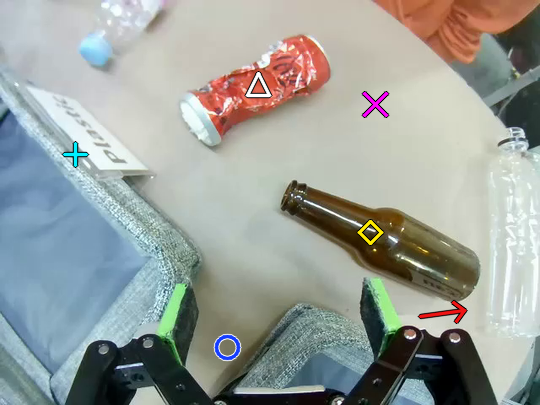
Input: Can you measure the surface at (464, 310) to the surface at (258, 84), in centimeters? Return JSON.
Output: {"estimate_cm": 31.3}
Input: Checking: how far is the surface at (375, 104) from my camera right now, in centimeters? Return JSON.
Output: {"estimate_cm": 29.3}
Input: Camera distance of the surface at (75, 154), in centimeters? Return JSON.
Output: {"estimate_cm": 15.8}
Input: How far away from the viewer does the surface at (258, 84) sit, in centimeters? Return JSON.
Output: {"estimate_cm": 23.8}
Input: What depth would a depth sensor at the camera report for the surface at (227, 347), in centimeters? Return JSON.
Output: {"estimate_cm": 24.0}
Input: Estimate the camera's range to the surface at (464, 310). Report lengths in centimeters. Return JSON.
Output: {"estimate_cm": 27.8}
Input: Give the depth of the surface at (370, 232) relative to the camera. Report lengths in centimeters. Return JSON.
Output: {"estimate_cm": 23.3}
